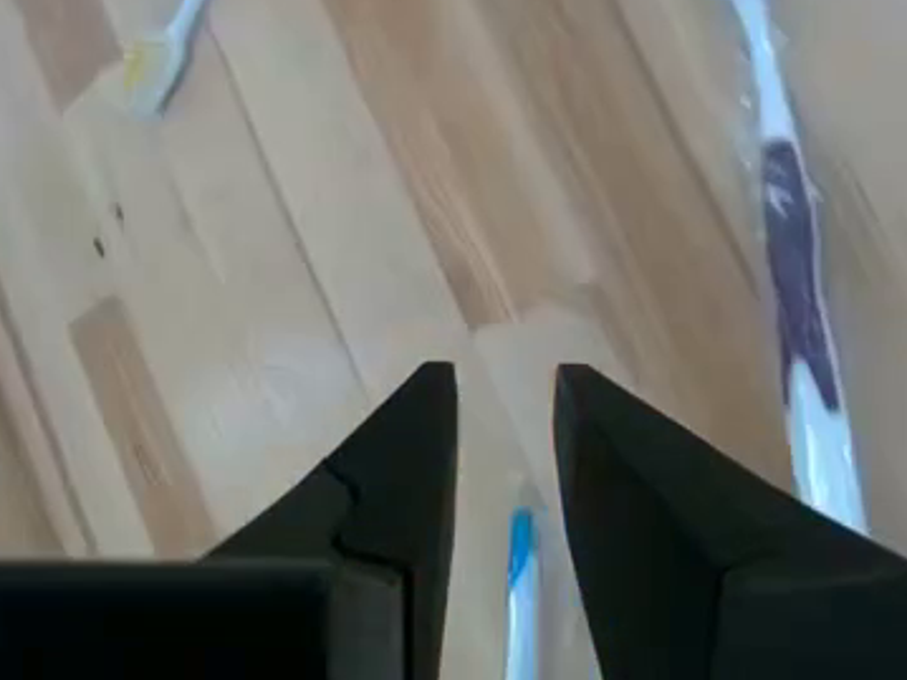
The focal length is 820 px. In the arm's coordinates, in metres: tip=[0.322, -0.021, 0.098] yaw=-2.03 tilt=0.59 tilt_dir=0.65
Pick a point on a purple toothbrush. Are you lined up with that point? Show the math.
Purple toothbrush: pixel (769, 178)
Going straight down, the gripper lands at: (702, 289)
Offset right in the picture ≈ 0.015 m
Offset up in the picture ≈ 0.028 m
Picture right, in the arm's axes = (cos(yaw), sin(yaw)) = (cos(-2.03), sin(-2.03)) = (-0.443, -0.896)
Picture up, in the arm's axes = (-sin(yaw), cos(yaw)) = (0.896, -0.443)
Move = offset right × picture right + offset up × picture up = 0.015 × (-0.443, -0.896) + 0.028 × (0.896, -0.443) = (0.018, -0.026) m
Target = tip + move = (0.322, -0.021) + (0.018, -0.026) = (0.340, -0.047) m
Distance to move = √(0.018² + (-0.026)²) = 0.032 m
Lined up (within 0.02 m)? 0.032 ≥ 0.02, so no
